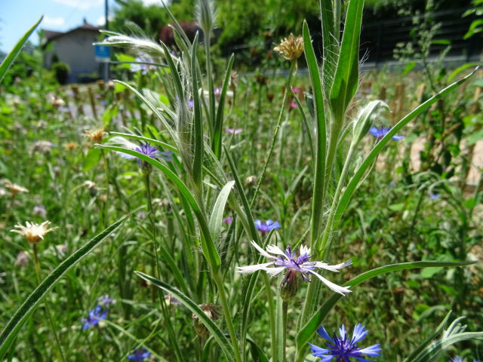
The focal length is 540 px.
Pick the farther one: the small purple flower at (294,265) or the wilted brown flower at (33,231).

wilted brown flower

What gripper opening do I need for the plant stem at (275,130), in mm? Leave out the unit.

2

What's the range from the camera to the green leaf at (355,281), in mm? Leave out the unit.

208

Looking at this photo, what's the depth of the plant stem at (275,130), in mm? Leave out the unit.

297

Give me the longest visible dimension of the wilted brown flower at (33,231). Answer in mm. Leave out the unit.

23

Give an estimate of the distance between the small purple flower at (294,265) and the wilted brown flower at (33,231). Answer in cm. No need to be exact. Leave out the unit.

14

